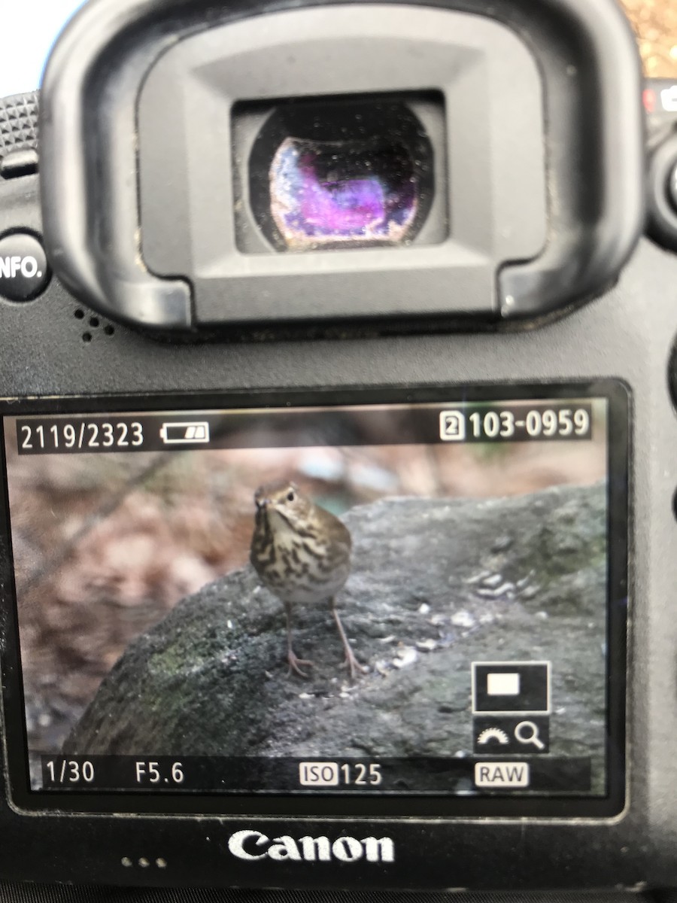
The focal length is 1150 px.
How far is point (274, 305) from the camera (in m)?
0.109
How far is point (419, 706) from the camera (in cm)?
11.6
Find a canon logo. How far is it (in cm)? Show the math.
Position in the image: (310, 849)
Endpoints: (229, 845), (393, 850)
Size in pixels = sqrt((393 - 229)**2 + (850 - 845)**2) = 164 px
True size ~ 1.7 cm
Distance = focal length * true size / size in pixels = 1150 * 1.7 / 164 = 11.9 cm
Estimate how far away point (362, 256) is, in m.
0.109
